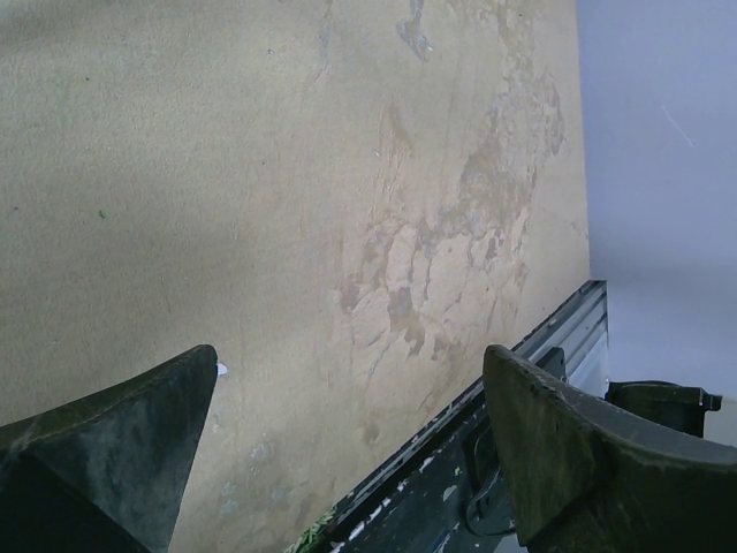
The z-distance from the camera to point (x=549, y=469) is 9.5 centimetres.
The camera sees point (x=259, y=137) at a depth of 19.3 centimetres.
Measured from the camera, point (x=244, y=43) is 18.7 centimetres away.
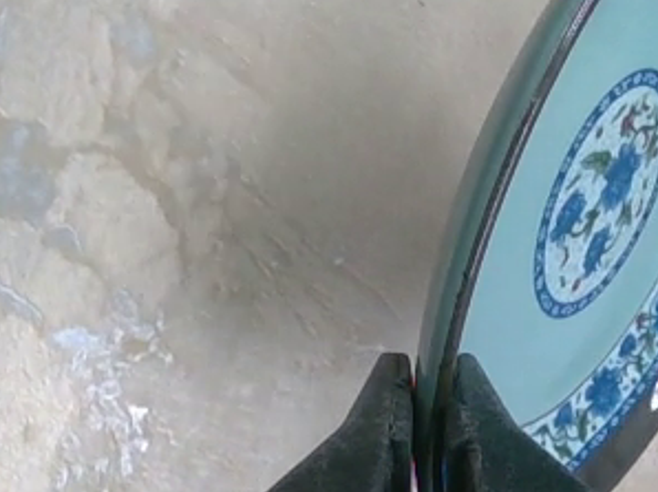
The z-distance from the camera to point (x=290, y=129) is 24.6 centimetres.
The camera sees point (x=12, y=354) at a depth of 22.6 centimetres.
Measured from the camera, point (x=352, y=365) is 26.4 centimetres away.
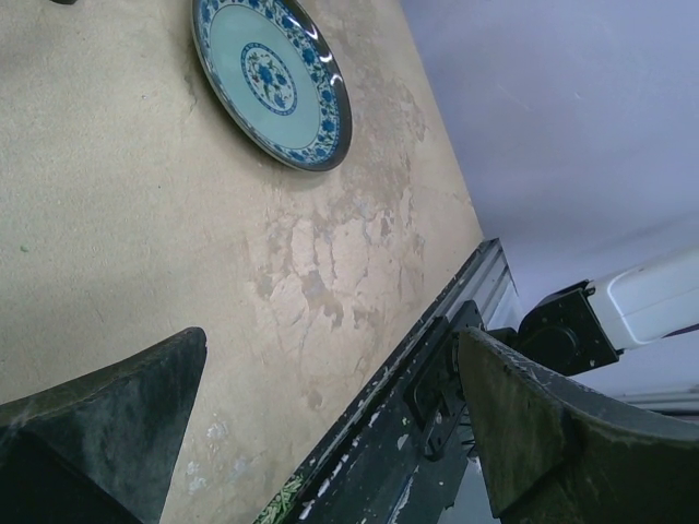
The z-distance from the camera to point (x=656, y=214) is 55.7 centimetres.
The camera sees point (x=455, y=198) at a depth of 58.0 centimetres.
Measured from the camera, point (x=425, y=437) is 35.6 centimetres away.
